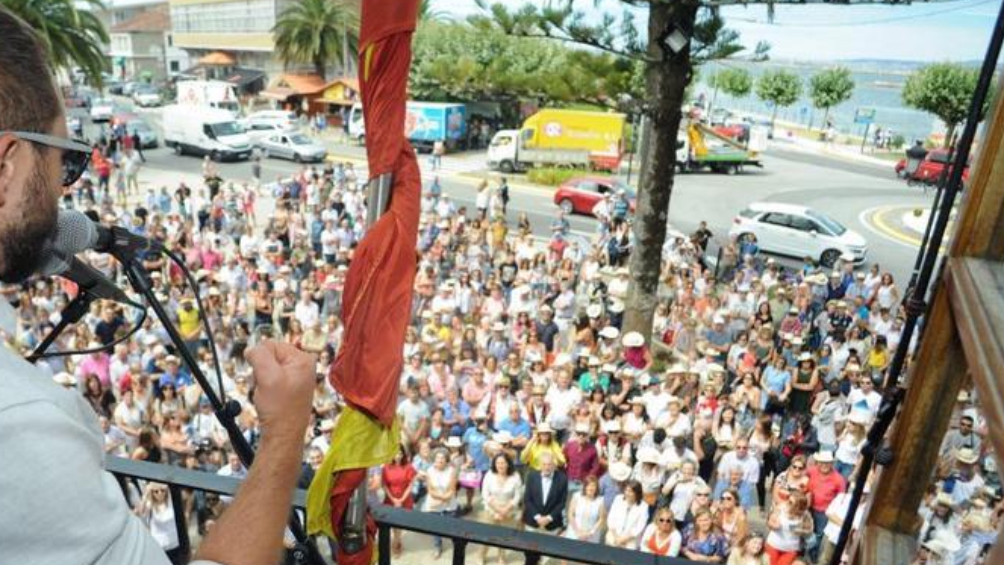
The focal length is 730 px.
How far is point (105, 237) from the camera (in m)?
1.521
